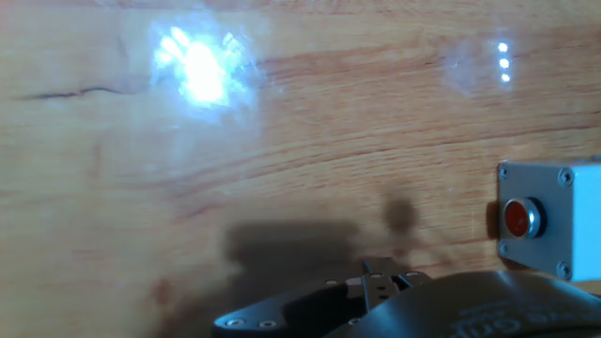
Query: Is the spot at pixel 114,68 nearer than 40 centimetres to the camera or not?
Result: Yep
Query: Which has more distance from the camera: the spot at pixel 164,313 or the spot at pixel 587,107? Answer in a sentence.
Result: Of the spot at pixel 587,107 and the spot at pixel 164,313, the one with the larger depth is the spot at pixel 587,107.
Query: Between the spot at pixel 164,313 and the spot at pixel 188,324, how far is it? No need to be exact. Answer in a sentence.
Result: The real-world distance between the spot at pixel 188,324 and the spot at pixel 164,313 is approximately 2 centimetres.
